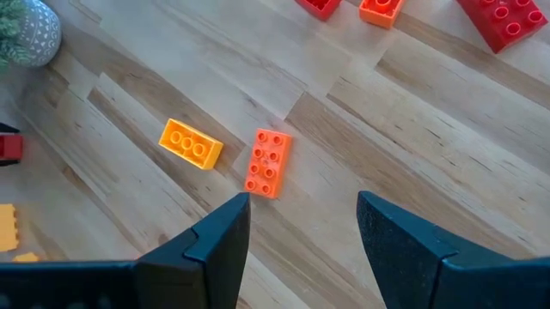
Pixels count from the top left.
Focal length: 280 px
Q1. If a cover slid in from the right edge of the image, would the dark red block at (10, 141) be hidden before or after the orange block at (184, 140)?
Options: before | after
A1. after

Q2. Viewing this photo the right way up, on which side of the dark red block at (10, 141) does the orange block at (184, 140) appear: left or right?
Options: left | right
A2. right

